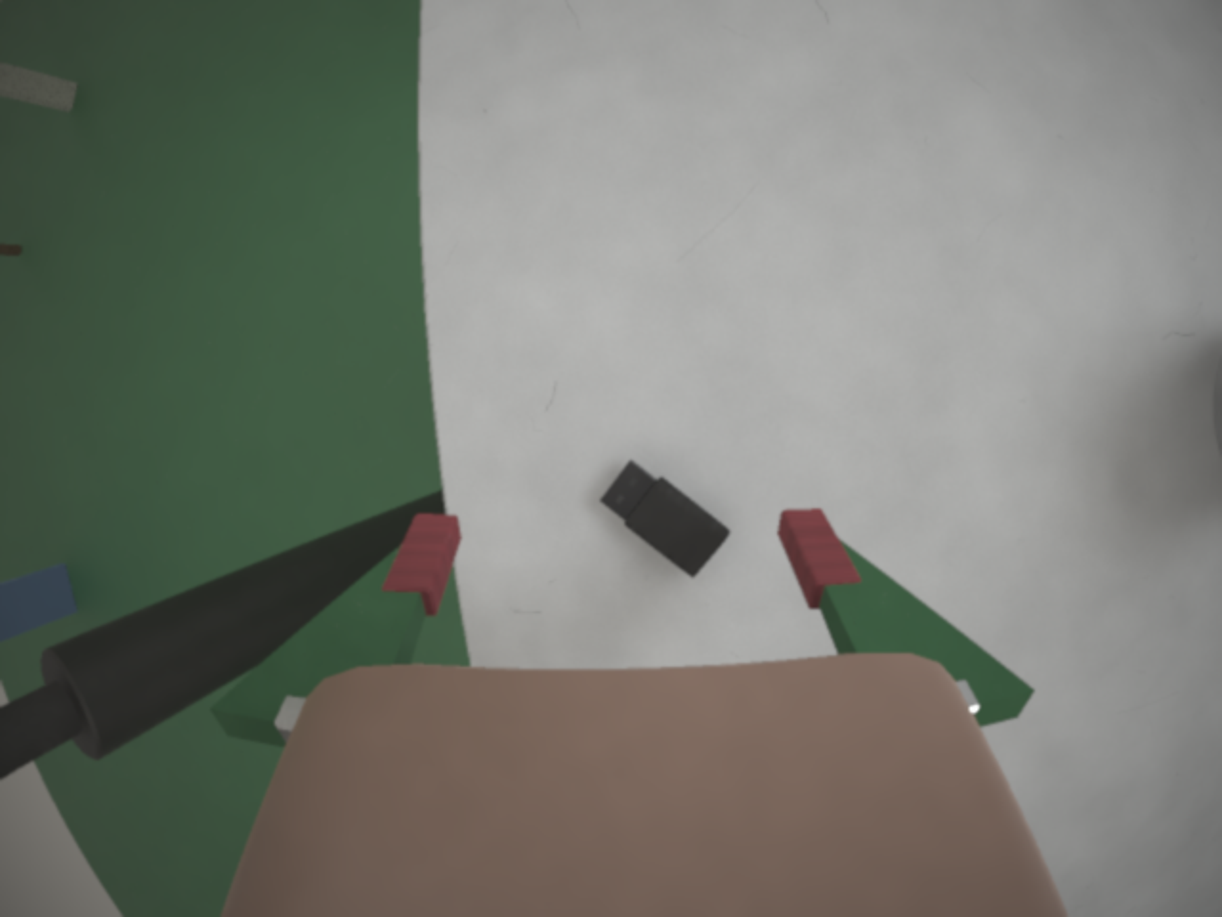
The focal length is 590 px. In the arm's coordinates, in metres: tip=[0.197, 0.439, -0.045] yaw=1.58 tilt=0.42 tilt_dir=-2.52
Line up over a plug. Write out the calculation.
Plug: at (665, 518)
Where the gripper would land: (643, 500)
Error right in the image ≈ 0.006 m
Error up in the image ≈ -0.005 m
Image right, in the arm's axes = (cos(yaw), sin(yaw)) = (cos(1.58), sin(1.58)) = (-0.009, 1.000)
Image up, in the arm's axes = (-sin(yaw), cos(yaw)) = (-1.000, -0.009)
Move = error right × image right + error up × image up = 0.006 × (-0.009, 1.000) + (-0.005) × (-1.000, -0.009) = (0.005, 0.006) m
New position = tip + move = (0.197, 0.439) + (0.005, 0.006) = (0.202, 0.445) m
Length of the move = √(0.005² + 0.006²) = 0.008 m
Already lined up (within 0.02 m)? 0.008 < 0.02, so yes
